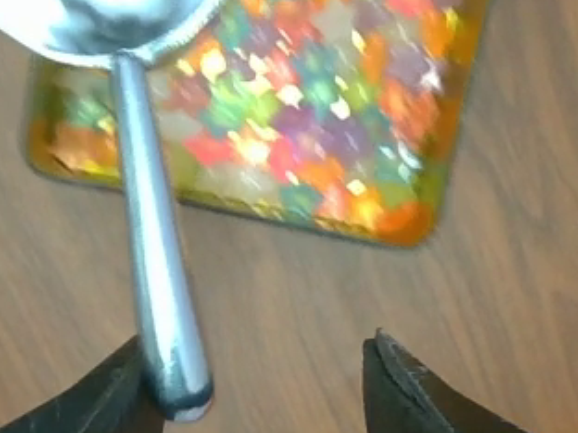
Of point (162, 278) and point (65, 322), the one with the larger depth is point (65, 322).
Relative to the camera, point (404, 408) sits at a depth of 11.0 centimeters.
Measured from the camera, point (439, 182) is 31.9 centimeters away.
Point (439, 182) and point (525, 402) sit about 13.6 centimeters from each other.
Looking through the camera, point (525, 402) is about 37.4 centimeters away.
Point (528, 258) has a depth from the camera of 36.3 centimeters.
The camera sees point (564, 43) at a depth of 34.9 centimeters.
